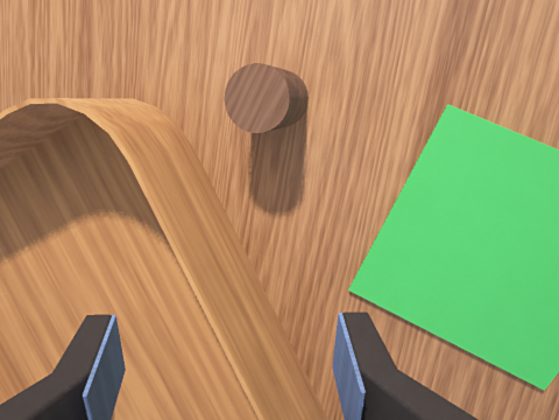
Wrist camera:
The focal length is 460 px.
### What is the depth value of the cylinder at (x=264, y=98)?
17.9 centimeters

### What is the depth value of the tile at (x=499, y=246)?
20.6 centimeters

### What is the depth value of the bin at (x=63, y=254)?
26.6 centimeters

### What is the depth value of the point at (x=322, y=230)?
22.7 centimeters

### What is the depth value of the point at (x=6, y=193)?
26.6 centimeters

